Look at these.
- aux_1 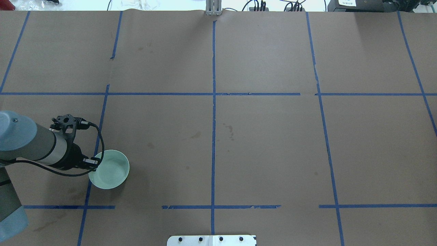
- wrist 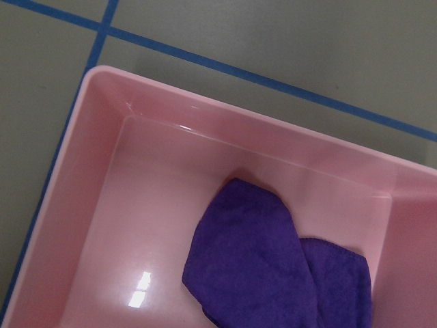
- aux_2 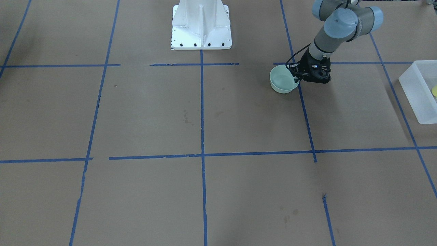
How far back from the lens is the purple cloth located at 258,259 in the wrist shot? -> 31.7 centimeters
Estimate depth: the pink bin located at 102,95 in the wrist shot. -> 25.4 centimeters
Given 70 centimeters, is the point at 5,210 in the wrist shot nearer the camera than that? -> Yes
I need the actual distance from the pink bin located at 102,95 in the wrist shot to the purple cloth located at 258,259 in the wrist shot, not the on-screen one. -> 21.1 centimeters
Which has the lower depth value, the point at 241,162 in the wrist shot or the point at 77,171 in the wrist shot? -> The point at 77,171 in the wrist shot
